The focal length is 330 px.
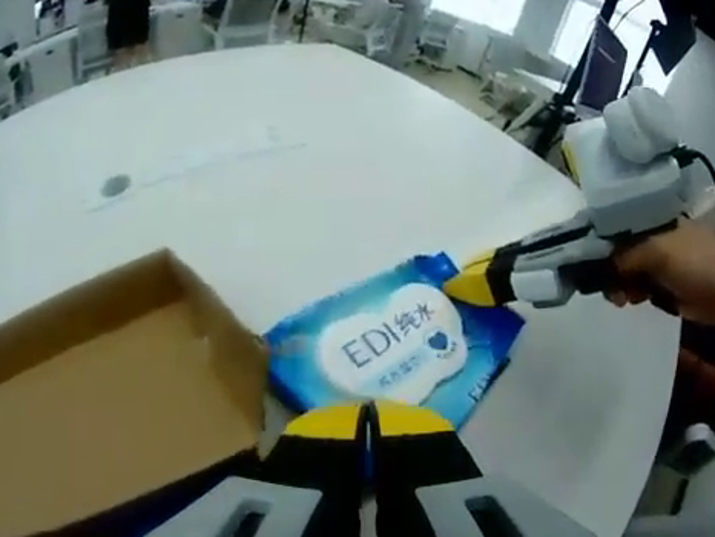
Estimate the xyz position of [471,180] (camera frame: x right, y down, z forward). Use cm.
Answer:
(16.1, -12.4, 42.6)

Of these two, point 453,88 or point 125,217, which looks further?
point 453,88

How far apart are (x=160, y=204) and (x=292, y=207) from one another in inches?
5.63

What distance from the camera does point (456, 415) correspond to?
0.590 ft

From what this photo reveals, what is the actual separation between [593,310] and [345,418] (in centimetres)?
34.3

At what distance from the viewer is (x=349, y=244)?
29.9 cm

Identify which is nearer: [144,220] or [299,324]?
[299,324]

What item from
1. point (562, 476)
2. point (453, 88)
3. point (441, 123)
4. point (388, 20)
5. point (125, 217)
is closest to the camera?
point (562, 476)

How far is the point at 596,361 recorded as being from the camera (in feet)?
0.839

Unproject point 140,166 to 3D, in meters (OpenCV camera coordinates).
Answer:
(-0.271, -0.123, 0.322)

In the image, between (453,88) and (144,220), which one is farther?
(453,88)

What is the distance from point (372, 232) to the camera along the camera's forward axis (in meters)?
0.315

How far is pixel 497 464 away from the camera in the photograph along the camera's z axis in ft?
0.607

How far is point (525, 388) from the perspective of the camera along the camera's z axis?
229 millimetres

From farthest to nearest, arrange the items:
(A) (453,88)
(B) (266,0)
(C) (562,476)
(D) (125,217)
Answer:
(A) (453,88), (B) (266,0), (D) (125,217), (C) (562,476)

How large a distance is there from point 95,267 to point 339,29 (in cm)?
307.2

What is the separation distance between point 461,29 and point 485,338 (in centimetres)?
497.9

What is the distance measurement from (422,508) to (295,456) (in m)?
0.036

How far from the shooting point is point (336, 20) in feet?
8.032

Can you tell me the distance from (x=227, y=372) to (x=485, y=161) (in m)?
0.486

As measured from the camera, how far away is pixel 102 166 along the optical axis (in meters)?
0.311

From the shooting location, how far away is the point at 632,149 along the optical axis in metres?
0.106

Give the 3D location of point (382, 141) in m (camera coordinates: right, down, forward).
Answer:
(0.036, -0.184, 0.448)
